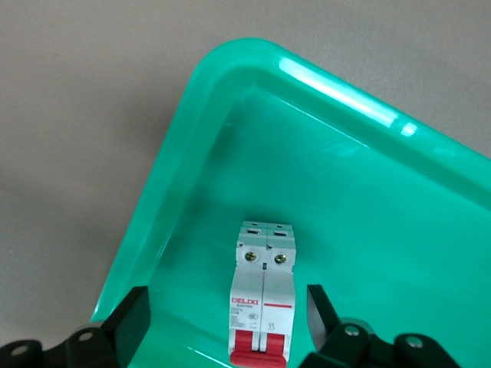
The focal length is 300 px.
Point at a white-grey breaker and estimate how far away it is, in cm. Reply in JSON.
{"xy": [261, 303], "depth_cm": 15.6}
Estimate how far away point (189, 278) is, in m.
0.23
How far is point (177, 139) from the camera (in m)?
0.18
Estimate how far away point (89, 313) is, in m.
0.25
